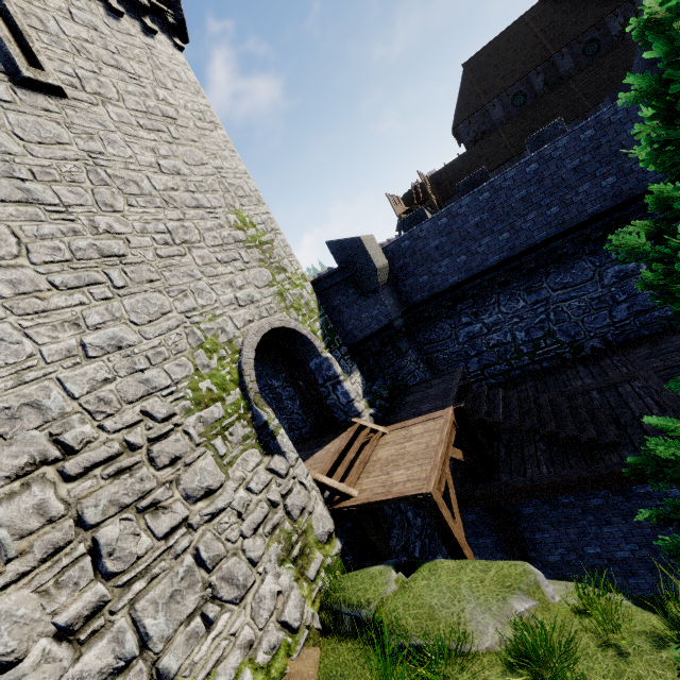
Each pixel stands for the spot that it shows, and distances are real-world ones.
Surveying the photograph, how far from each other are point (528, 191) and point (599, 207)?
205cm

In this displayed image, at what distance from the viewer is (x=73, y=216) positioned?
19.1ft

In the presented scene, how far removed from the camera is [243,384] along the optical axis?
722 cm

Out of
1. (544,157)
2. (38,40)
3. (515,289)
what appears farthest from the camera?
(515,289)

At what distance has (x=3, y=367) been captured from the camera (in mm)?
4348

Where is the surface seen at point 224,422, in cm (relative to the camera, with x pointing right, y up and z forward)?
(-223, -160, 659)

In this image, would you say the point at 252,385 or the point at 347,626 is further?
the point at 252,385

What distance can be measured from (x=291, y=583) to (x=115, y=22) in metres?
13.3

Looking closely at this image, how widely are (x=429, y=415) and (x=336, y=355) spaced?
3358 mm

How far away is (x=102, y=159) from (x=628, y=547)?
14288 mm

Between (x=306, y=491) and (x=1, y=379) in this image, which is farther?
(x=306, y=491)

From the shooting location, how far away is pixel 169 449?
209 inches

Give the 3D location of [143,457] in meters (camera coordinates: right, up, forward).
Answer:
(-2.90, -1.74, 5.03)

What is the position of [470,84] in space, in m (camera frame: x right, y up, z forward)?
(13.16, 25.83, 34.38)

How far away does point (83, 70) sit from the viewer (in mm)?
7211

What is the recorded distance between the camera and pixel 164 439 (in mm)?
5406

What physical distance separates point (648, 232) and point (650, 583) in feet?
31.2

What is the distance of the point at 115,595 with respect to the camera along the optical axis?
13.1ft

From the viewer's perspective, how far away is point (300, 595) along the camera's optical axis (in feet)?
18.5

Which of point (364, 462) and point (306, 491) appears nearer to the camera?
point (306, 491)

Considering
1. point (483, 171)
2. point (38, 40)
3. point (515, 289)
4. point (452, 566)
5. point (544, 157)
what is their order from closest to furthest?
point (452, 566)
point (38, 40)
point (544, 157)
point (515, 289)
point (483, 171)

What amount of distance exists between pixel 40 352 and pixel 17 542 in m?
2.38

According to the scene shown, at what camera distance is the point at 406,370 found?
1290 centimetres
